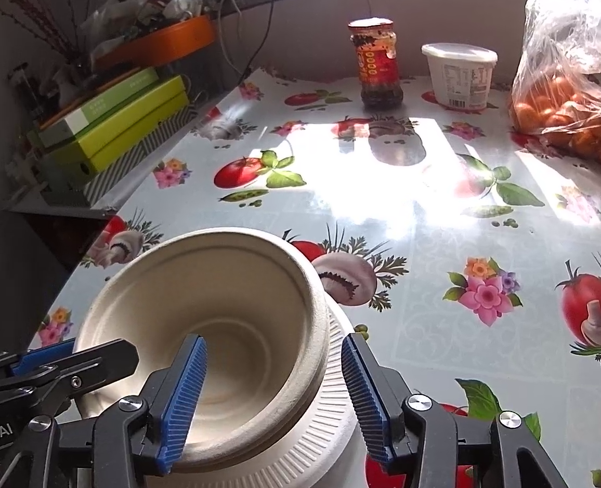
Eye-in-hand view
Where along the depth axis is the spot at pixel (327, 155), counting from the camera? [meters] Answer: Approx. 0.368 m.
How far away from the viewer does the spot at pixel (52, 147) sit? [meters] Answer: Approx. 0.457 m.
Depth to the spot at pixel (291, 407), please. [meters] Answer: Approx. 0.101 m.
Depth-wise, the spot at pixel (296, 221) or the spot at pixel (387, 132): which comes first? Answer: The spot at pixel (296, 221).
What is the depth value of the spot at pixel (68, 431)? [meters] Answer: Approx. 0.057 m.
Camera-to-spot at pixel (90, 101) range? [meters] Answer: Approx. 0.434 m.
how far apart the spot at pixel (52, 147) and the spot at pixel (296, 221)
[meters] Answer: Approx. 0.526 m.
